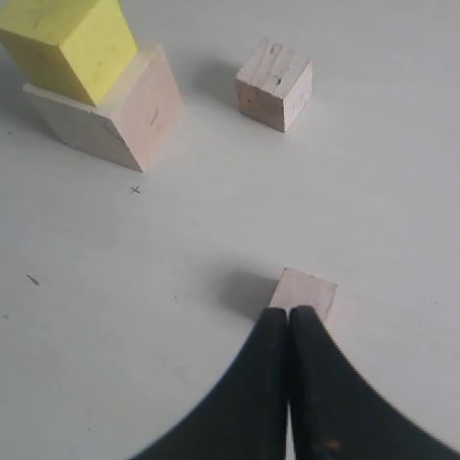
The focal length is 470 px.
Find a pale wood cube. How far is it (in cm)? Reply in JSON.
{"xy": [274, 83], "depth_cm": 38.9}
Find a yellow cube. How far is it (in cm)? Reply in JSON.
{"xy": [74, 47], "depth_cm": 30.8}
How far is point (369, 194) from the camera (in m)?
0.397
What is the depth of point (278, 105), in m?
0.394
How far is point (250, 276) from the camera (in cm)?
37.0
